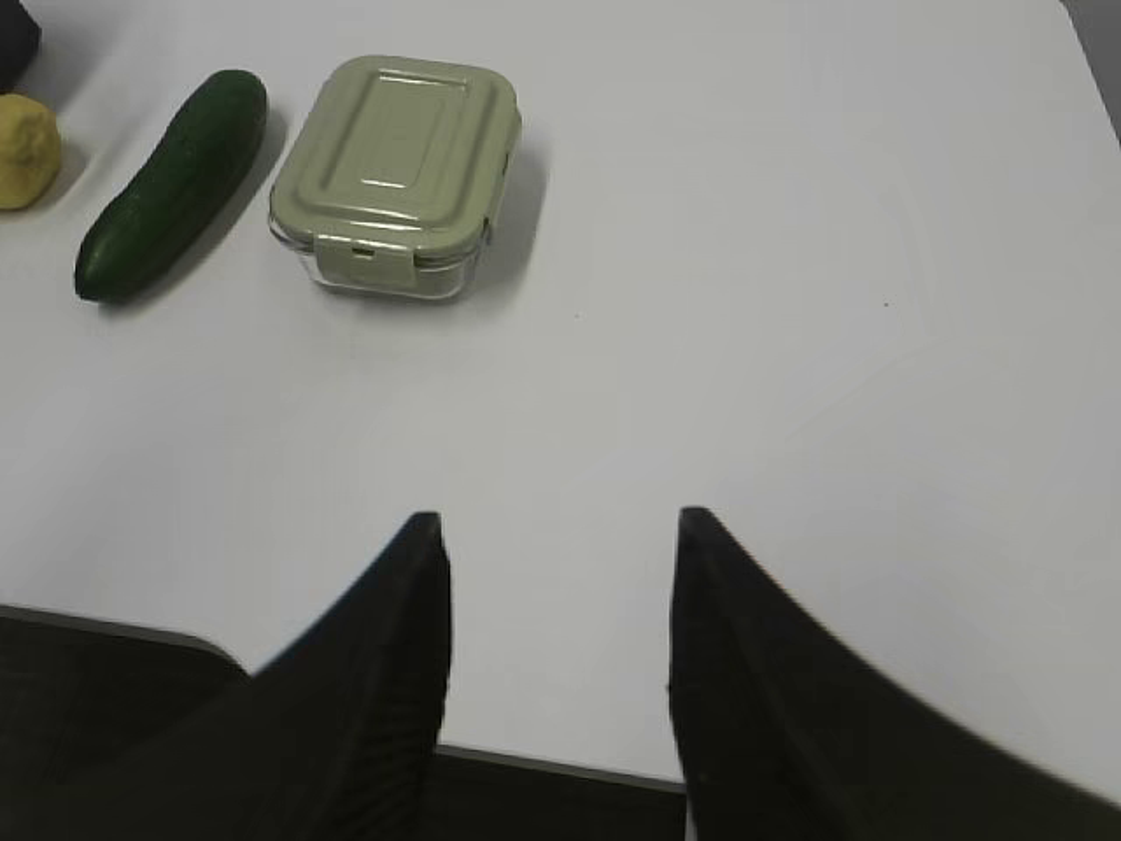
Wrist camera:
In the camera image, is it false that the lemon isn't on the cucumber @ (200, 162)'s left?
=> Yes
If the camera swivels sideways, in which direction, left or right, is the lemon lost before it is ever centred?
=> Right
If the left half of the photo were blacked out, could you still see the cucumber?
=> No
